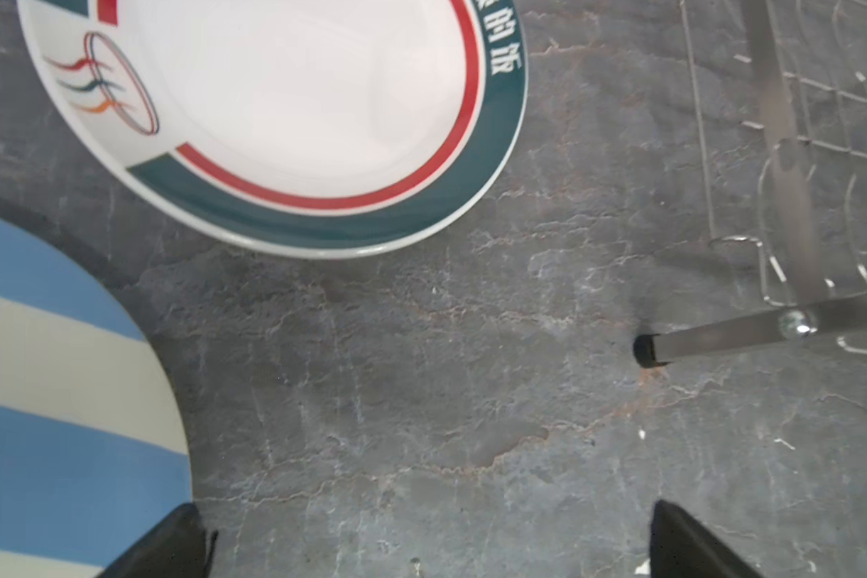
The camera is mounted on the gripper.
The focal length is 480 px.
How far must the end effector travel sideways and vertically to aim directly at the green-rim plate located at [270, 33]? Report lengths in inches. Left by 2.6 inches, then up by 2.9 inches
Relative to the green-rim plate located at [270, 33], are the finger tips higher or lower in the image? Lower
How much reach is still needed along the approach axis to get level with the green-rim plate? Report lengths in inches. 6.4 inches
